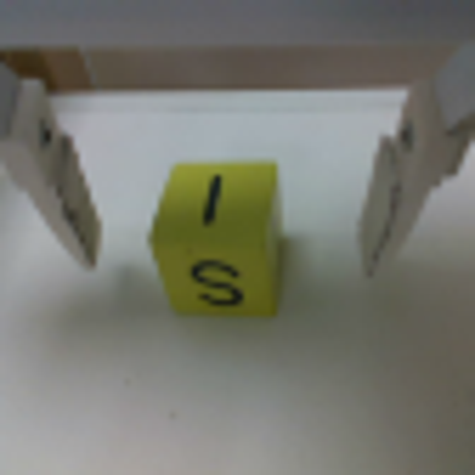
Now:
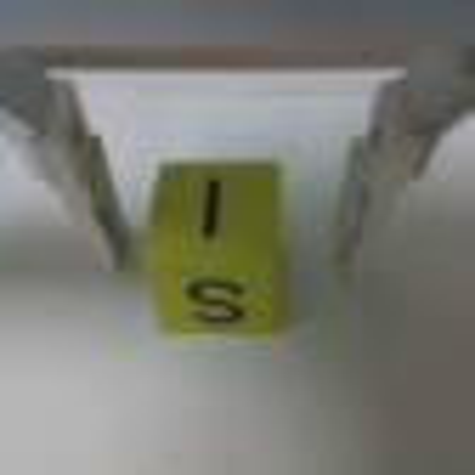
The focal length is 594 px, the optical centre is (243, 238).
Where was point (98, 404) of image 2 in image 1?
[116, 373]
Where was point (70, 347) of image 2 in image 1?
[96, 325]
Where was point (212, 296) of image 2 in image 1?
[212, 279]
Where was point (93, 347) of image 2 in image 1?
[115, 326]
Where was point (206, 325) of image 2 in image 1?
[211, 307]
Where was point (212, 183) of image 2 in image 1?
[215, 179]
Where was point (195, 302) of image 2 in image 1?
[198, 285]
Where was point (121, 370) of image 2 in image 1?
[137, 345]
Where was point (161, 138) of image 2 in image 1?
[189, 148]
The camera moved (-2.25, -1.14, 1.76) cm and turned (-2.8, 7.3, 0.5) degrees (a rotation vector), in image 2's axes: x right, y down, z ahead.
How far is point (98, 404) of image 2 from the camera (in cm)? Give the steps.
Match in image 1: (116, 373)
Lens distortion: small
With the camera's turn undone = (116, 373) rotated by (2.8, -7.3, -0.5) degrees = (37, 349)
Shift in x = 37 − 98 = -61 px
Pixels from centre = 37 − 243 = -206 px
Depth = (focal length × move right − pixels from centre × move ahead) ÷ shift = (594 × (-2.25) − (-206) × 1.76) ÷ (-61) = (-1336.5 − (-362.56)) ÷ (-61) = -973.94 ÷ (-61) = 16.0 cm
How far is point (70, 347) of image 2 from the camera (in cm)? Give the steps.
Match in image 1: (96, 325)
Lens distortion: small
With the camera's turn undone = (96, 325) rotated by (2.8, -7.3, -0.5) degrees = (14, 300)
Shift in x = 14 − 70 = -56 px
Pixels from centre = 14 − 243 = -229 px
Depth = (focal length × move right − pixels from centre × move ahead) ÷ shift = (594 × (-2.25) − (-229) × 1.76) ÷ (-56) = (-1336.5 − (-403.04)) ÷ (-56) = -933.46 ÷ (-56) = 16.7 cm
